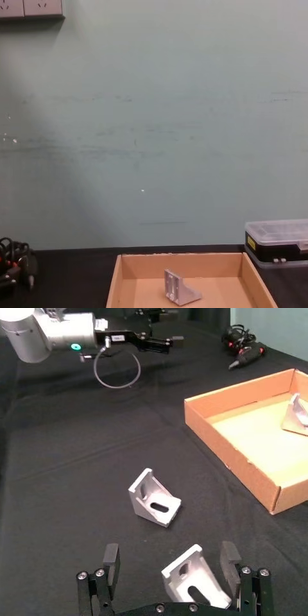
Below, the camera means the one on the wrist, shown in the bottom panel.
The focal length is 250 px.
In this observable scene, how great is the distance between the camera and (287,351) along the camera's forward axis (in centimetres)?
89.2

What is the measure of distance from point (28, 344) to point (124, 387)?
0.18 m

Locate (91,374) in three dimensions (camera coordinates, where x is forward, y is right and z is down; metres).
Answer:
(0.585, -0.144, -0.204)

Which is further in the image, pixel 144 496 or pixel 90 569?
pixel 144 496

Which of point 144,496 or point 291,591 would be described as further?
point 144,496

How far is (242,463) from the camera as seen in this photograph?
10.92 inches

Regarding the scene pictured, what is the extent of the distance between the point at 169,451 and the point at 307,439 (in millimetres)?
185

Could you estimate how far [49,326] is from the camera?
0.40 m

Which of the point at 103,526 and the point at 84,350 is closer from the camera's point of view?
the point at 103,526

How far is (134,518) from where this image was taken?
271mm

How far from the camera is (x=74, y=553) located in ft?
0.81

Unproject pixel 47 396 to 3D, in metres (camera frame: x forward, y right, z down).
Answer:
(0.523, -0.223, -0.137)

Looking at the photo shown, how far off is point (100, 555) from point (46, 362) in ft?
2.03

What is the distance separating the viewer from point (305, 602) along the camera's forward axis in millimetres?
195

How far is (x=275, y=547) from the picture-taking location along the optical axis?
232mm

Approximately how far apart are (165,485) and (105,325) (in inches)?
11.88

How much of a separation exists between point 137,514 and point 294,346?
889 mm

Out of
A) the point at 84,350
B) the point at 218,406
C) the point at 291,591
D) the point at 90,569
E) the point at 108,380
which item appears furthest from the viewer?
the point at 108,380

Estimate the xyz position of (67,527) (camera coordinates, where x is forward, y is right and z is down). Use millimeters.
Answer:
(271, -94, 71)

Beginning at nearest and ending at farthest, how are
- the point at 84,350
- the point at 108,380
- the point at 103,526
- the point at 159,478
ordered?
the point at 103,526 < the point at 159,478 < the point at 84,350 < the point at 108,380

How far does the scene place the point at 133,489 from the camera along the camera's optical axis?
9.61 inches

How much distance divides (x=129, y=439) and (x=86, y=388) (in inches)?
8.59

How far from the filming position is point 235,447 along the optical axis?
0.28 meters
